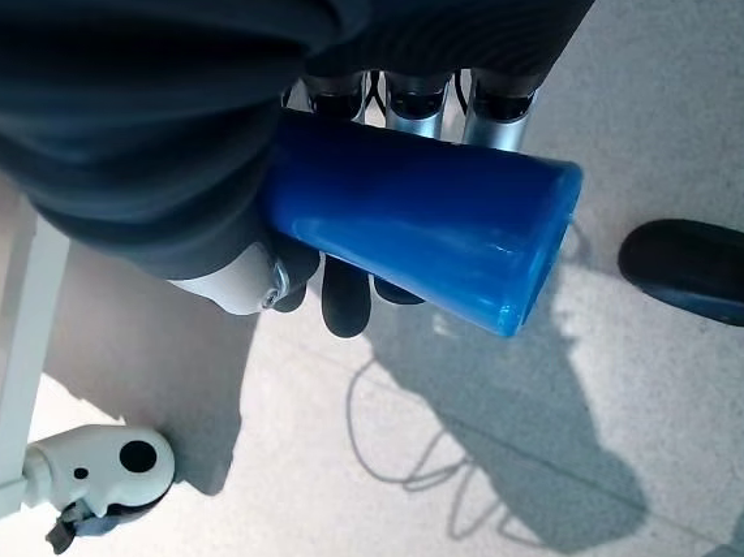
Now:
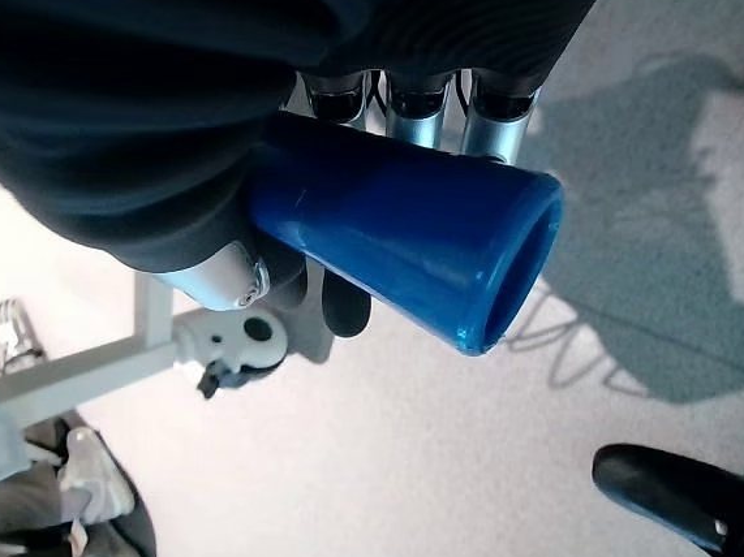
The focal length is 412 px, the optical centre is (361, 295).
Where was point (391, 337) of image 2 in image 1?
[297, 464]
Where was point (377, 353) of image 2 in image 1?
[279, 484]
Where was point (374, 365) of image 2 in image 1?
[275, 498]
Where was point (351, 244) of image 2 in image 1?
on the gripper
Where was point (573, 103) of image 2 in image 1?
hidden
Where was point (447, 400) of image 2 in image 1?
[355, 540]
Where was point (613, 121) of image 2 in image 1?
hidden
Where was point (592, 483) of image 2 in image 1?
out of view
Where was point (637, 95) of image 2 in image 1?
hidden
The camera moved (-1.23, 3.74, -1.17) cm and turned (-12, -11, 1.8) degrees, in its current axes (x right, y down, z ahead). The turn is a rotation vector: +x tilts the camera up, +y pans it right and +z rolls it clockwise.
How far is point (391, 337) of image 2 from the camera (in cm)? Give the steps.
Same point in image 1: (297, 464)
Lens distortion: small
With the camera's turn undone = (297, 464) rotated by (12, 11, -1.8) degrees = (382, 369)
Disparity in y = 369 - 337 = 32 px
Pixels from centre = 369 - 295 = 74 px
Depth = (focal length * move down - pixels from centre * move ahead) / disparity = (412 * 3.74 - 74 * (-1.17)) / 32 = (1540.88 - (-86.58)) / 32 = 1627.46 / 32 = 50.9 cm
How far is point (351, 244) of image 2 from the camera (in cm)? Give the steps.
Same point in image 1: it moves with the camera, so can't triangulate
Depth: about 8.5 cm
